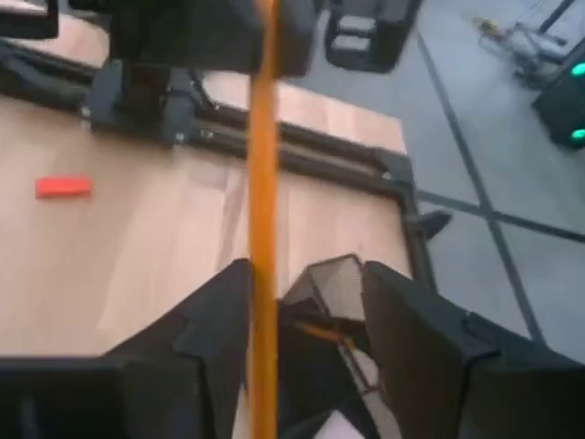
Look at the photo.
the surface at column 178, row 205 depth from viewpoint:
42.8 cm.
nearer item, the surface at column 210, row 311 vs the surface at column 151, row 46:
The surface at column 210, row 311.
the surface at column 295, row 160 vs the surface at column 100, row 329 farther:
The surface at column 295, row 160.
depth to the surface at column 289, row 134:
53.8 cm.
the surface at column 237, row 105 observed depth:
55.6 cm.
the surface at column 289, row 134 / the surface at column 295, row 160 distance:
4.3 cm.
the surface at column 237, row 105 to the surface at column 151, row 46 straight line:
42.5 cm.
